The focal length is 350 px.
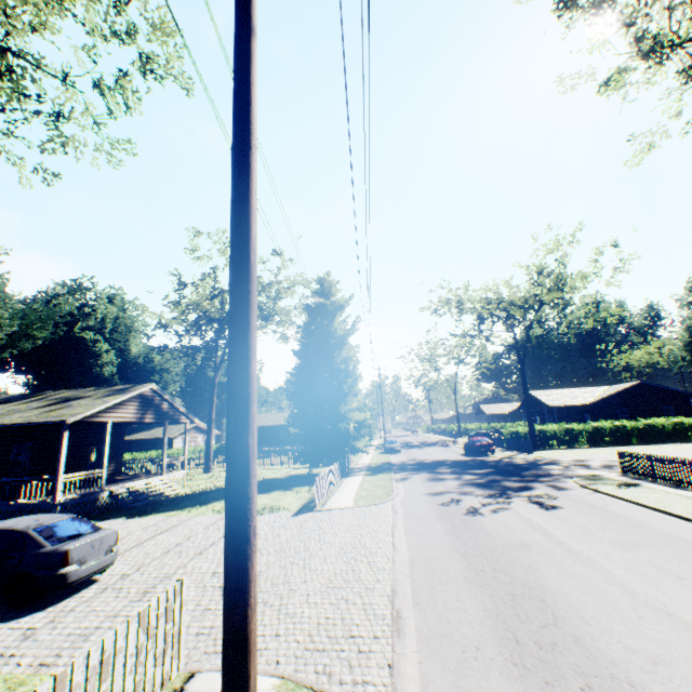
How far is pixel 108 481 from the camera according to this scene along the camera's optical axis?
70.5 feet

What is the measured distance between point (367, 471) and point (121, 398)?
1664 centimetres

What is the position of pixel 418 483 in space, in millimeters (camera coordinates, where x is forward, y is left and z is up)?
(19984, -4215, -7963)

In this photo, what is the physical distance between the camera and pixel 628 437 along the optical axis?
3578 cm

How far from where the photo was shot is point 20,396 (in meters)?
21.3

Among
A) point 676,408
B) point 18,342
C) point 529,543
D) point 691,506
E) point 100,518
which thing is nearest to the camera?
point 529,543

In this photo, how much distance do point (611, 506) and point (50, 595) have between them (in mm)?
17437

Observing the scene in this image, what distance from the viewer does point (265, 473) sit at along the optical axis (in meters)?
29.6

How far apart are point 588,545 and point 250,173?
11.7m

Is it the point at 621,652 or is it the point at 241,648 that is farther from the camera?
the point at 621,652

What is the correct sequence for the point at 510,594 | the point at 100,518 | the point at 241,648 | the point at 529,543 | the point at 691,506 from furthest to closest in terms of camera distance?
the point at 100,518, the point at 691,506, the point at 529,543, the point at 510,594, the point at 241,648

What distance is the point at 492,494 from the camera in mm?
15914

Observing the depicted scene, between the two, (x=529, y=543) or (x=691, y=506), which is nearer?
(x=529, y=543)

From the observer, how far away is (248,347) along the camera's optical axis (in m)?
2.61

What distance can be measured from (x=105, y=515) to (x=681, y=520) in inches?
901

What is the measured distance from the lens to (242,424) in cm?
246

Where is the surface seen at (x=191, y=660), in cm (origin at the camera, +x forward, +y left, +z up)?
(545, 242, -494)

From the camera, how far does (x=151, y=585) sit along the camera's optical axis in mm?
8328

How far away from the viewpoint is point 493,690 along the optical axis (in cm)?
446

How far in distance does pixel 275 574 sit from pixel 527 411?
3382 cm

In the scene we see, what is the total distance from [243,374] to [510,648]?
6.10 meters

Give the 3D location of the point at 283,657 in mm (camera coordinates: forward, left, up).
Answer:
(5289, 950, -4768)

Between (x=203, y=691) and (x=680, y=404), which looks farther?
(x=680, y=404)
